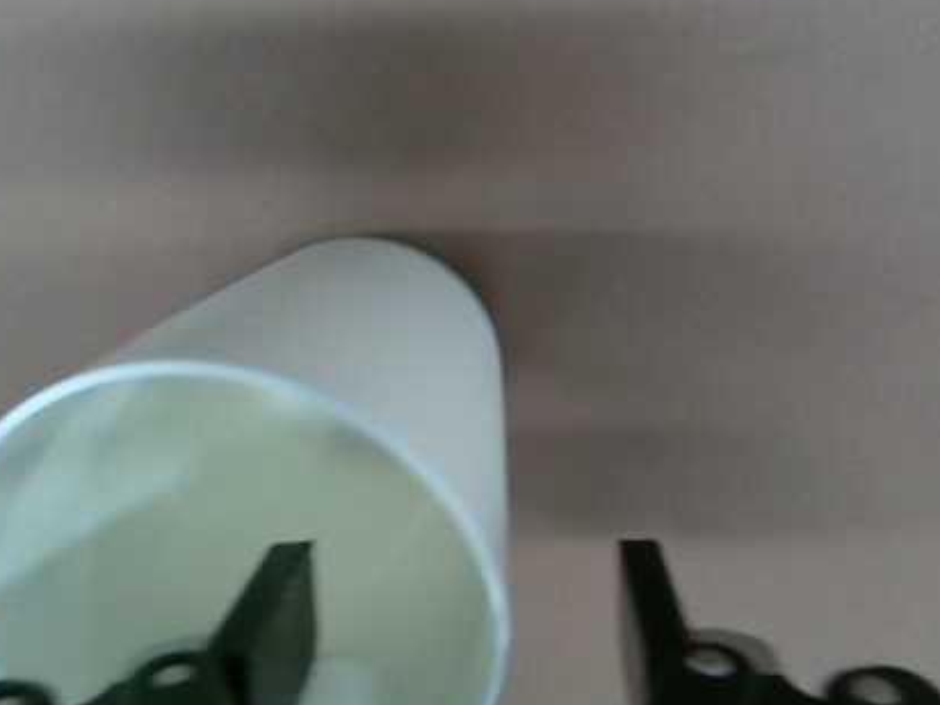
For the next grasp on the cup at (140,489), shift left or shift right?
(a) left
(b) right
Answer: (a) left
